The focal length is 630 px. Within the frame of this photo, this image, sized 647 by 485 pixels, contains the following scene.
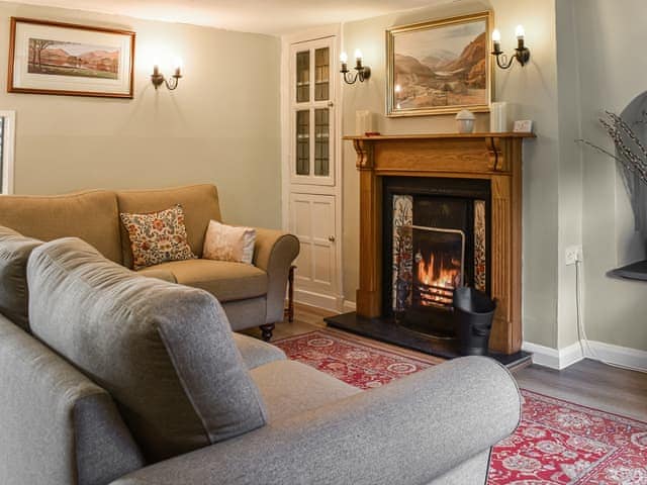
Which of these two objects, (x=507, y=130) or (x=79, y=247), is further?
(x=507, y=130)

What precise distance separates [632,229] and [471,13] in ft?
5.61

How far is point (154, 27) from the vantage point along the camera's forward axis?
480 cm

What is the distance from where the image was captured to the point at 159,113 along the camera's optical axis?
490 cm

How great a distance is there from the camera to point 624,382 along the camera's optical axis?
3.51m

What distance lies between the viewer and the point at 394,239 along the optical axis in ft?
15.4

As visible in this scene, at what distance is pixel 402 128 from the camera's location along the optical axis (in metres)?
4.59

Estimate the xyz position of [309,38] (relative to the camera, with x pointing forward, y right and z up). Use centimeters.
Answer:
(526, -11, 171)

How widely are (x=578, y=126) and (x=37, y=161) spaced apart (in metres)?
3.59

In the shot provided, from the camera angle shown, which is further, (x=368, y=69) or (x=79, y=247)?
(x=368, y=69)

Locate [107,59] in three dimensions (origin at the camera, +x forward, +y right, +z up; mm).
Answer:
(4570, -1573, 1337)

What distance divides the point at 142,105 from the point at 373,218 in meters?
1.97

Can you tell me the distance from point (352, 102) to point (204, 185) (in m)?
1.33

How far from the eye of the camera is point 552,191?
12.3 feet

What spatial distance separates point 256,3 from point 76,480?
3.77 metres

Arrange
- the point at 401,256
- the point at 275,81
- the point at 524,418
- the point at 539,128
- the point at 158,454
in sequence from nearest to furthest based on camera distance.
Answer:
the point at 158,454 < the point at 524,418 < the point at 539,128 < the point at 401,256 < the point at 275,81

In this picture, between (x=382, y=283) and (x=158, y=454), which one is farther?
(x=382, y=283)

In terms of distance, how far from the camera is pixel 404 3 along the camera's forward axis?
4.29m

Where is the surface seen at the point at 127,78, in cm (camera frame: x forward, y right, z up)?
(468, -146, 123)

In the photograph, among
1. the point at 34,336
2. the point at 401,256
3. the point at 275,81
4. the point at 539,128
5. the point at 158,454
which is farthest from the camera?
the point at 275,81

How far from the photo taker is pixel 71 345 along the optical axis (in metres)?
1.36

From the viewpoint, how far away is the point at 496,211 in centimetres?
387

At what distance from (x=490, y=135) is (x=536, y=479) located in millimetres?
2044
